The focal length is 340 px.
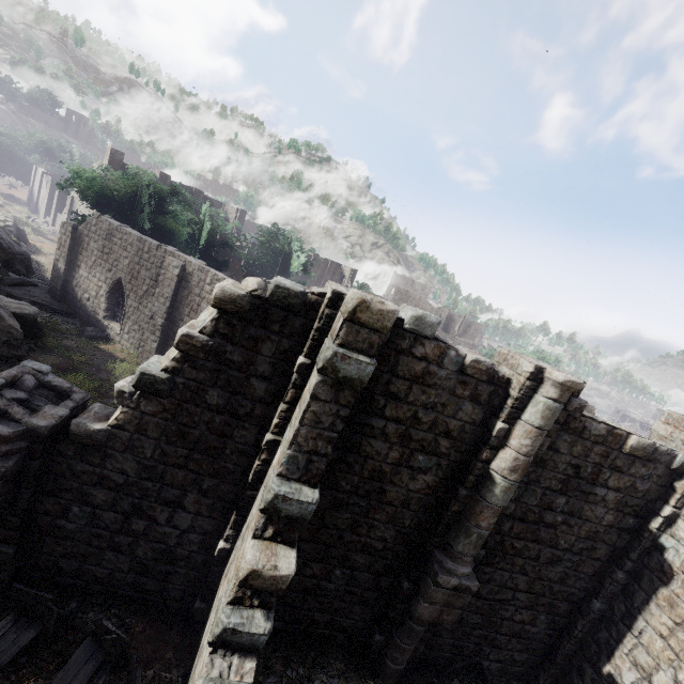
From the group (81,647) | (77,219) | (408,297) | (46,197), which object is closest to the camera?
(81,647)

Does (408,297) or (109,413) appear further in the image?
(408,297)

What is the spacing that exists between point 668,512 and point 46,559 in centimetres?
1374

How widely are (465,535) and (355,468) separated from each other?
2.74 metres

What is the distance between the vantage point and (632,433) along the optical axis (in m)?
7.67

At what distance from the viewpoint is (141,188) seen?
28.0 m

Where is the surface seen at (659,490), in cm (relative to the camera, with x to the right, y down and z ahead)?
(756, 352, 813)

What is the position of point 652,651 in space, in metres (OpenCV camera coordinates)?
(6.81, 6.79, 7.50)

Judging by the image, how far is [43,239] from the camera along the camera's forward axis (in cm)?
3950

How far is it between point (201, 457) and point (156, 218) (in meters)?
30.1

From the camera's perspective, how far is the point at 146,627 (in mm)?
7297

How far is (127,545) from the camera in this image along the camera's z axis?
23.7 feet

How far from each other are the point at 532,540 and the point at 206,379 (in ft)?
27.6

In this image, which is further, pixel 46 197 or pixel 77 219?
pixel 46 197

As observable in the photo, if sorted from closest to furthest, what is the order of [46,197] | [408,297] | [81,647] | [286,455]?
[286,455] < [81,647] < [46,197] < [408,297]

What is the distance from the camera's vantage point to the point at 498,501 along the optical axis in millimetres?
7070

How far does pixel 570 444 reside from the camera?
7.62 m

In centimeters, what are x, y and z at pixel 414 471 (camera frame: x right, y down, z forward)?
(157, 283, 744)

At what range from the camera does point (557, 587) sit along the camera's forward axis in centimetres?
868

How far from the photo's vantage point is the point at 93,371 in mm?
16609

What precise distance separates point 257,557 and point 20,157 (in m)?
80.4

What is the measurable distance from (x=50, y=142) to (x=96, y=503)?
8101 cm

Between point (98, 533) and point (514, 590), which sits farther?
point (514, 590)
